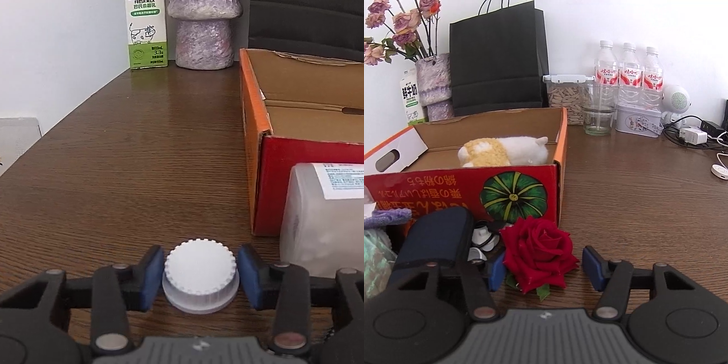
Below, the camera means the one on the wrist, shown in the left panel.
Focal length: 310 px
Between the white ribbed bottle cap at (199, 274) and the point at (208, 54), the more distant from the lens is the point at (208, 54).
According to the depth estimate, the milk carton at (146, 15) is 49.0 centimeters from the camera.
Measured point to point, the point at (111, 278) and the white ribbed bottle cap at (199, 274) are 6.2 centimeters apart.
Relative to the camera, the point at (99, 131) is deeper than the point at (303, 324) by 26.5 centimeters.
